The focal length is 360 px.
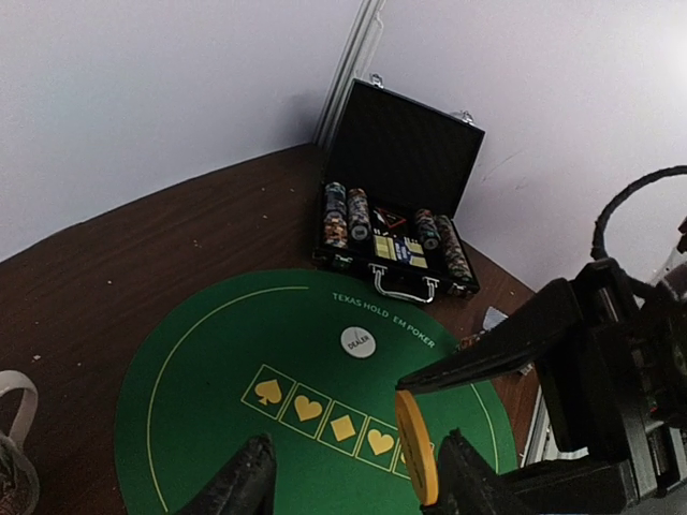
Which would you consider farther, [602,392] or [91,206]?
[91,206]

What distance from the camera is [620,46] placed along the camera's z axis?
464mm

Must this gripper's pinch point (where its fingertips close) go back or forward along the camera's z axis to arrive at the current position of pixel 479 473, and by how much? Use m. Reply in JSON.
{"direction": "back", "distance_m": 0.025}

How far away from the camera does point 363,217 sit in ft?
2.01

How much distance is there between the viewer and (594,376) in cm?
11.2

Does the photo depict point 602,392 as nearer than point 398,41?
Yes

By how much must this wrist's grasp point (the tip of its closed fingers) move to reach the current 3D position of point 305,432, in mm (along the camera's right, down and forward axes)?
(-52, 121, 258)

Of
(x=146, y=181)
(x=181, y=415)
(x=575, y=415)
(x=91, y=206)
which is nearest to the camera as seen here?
(x=575, y=415)

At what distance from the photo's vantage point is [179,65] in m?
0.44

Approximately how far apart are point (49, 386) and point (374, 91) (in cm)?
67.3

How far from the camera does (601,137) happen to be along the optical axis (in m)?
0.57

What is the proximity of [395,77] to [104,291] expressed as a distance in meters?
0.73

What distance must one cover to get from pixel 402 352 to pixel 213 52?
0.54m

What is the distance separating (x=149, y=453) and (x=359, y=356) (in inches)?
10.72

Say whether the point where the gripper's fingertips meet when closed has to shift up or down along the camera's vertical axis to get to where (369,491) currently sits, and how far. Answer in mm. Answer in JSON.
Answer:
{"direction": "down", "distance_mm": 178}

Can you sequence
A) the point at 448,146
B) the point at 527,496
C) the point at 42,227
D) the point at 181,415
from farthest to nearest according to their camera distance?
the point at 448,146 → the point at 42,227 → the point at 181,415 → the point at 527,496

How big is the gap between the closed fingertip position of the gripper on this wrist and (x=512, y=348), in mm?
68

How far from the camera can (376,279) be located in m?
0.54

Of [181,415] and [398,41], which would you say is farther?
[398,41]

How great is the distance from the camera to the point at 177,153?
0.54 m

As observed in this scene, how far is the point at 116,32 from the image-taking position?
12.52 inches

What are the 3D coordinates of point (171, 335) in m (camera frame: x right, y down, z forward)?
(-0.209, 0.076, 0.374)

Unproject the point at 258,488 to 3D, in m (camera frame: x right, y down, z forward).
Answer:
(-0.024, 0.056, 0.078)

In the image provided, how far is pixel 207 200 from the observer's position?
57.1 cm

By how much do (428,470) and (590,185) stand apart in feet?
2.39

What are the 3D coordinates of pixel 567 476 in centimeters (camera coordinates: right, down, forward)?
(7.5, 7.3, 9.7)

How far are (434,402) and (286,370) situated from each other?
192 millimetres
